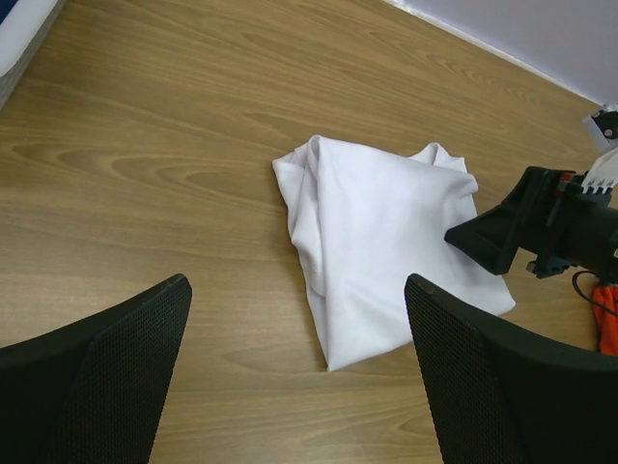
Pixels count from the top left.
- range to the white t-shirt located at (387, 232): 37.2 centimetres
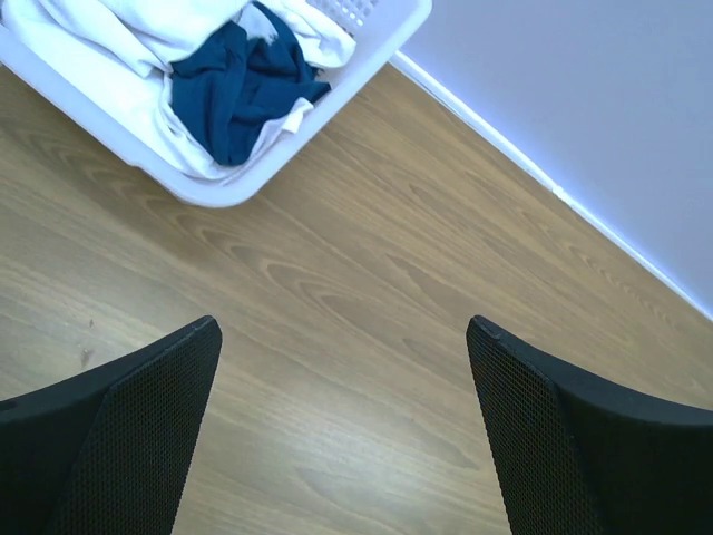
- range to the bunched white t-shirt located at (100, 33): 31.0 centimetres
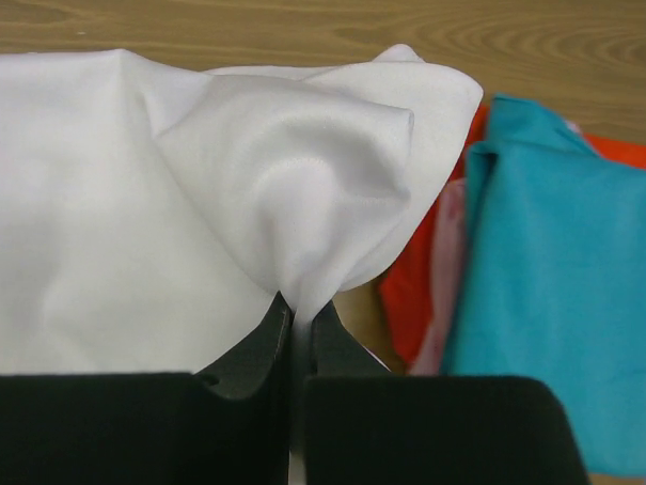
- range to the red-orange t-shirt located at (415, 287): 25.6 centimetres
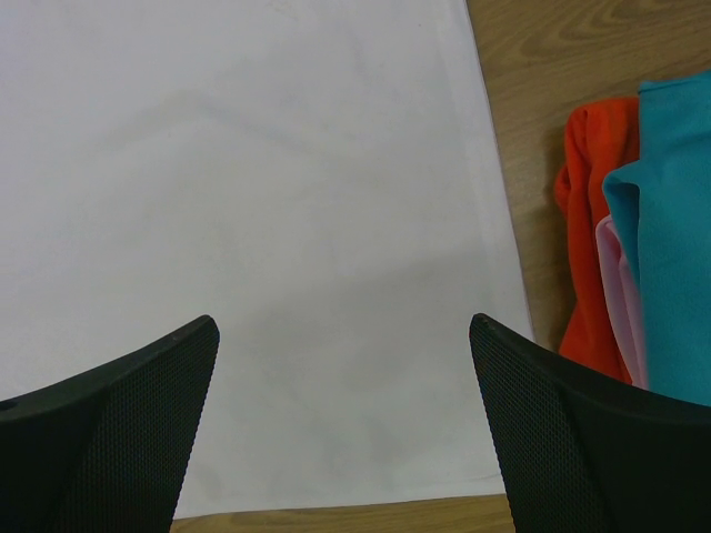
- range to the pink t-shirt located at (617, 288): 19.9 centimetres
